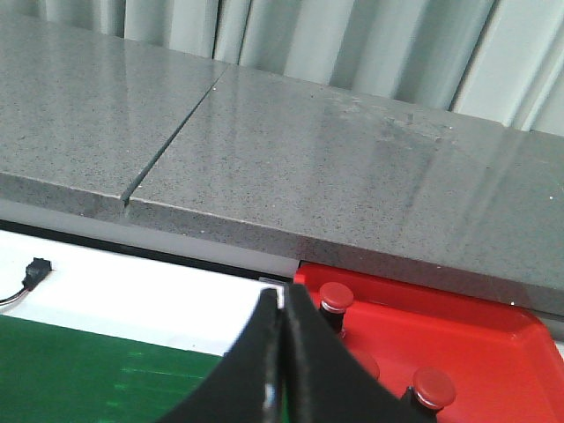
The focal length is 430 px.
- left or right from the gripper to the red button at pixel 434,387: right
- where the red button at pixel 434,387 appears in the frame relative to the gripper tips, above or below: below
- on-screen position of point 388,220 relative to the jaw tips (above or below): above
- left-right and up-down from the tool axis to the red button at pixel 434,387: 13.4 cm right, 22.4 cm down
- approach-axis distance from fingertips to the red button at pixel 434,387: 21.3 cm
